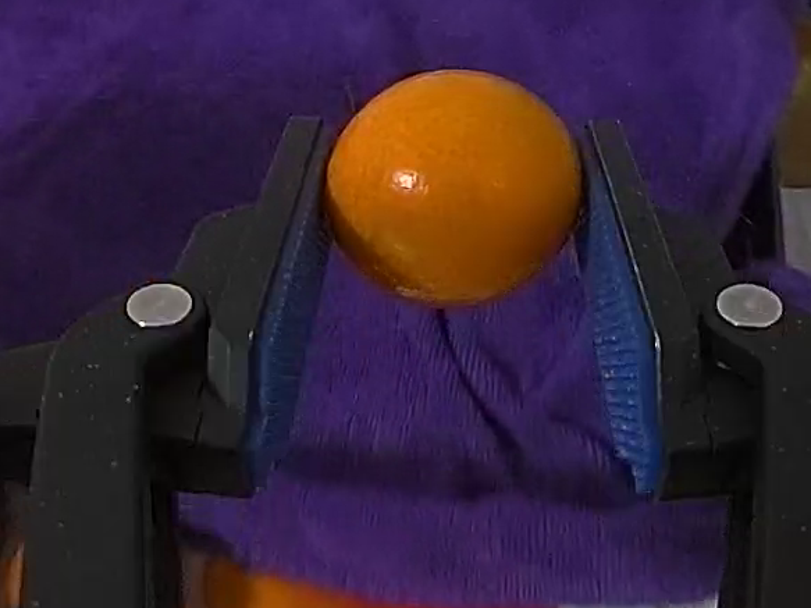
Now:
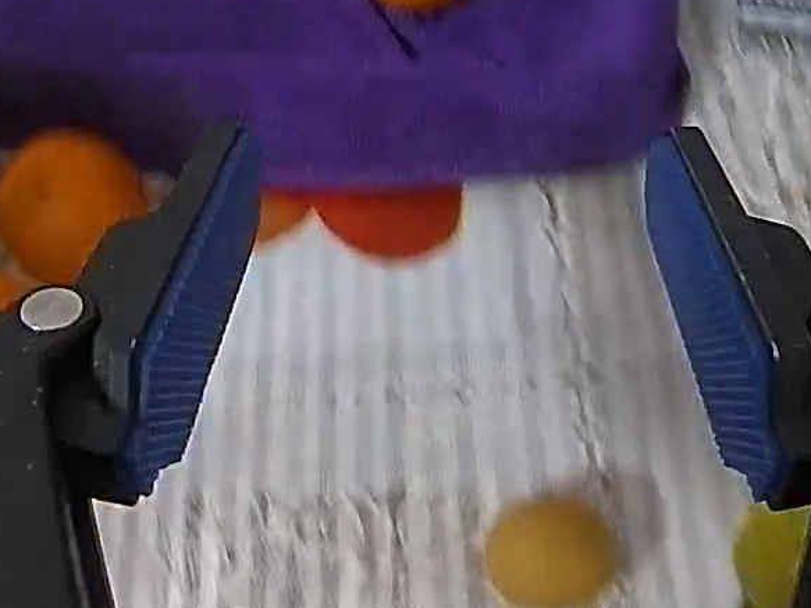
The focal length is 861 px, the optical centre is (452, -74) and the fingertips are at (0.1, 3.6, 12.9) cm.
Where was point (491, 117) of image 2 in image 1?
[600, 535]
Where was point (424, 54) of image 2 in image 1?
[520, 440]
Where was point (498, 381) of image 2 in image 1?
out of view
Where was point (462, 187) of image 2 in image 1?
out of view
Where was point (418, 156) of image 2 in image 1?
[509, 582]
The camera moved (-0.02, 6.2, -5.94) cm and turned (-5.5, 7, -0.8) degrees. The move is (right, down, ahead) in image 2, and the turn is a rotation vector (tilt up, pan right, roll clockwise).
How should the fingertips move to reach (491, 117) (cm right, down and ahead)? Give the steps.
Same point in image 1: (600, 535)
Lens distortion: too large to triangulate
Depth: about 20.0 cm
Right of the camera = (x - centre x) * depth / focal length = (491 - 452) * 20.0 / 861 = 0.9 cm
Down from the camera = (y - centre y) * depth / focal length = (117 - (-74)) * 20.0 / 861 = 4.4 cm
From the fingertips = (right, down, depth) - fingertips = (0.9, 4.4, 20.0) - (0.1, 3.6, 12.9) = (0.8, 0.8, 7.1) cm
Is that point where the fingertips would close? no
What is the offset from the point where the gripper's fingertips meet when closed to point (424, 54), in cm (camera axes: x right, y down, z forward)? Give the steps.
Same point in image 1: (520, 440)
Lens distortion: too large to triangulate
Depth: about 23.8 cm
Right of the camera = (x - centre x) * depth / focal length = (424 - 452) * 23.8 / 861 = -0.8 cm
Down from the camera = (y - centre y) * depth / focal length = (54 - (-74)) * 23.8 / 861 = 3.5 cm
From the fingertips = (right, down, depth) - fingertips = (-0.8, 3.5, 23.8) - (0.1, 3.6, 12.9) = (-0.9, -0.1, 10.9) cm
Is that point where the fingertips would close? no
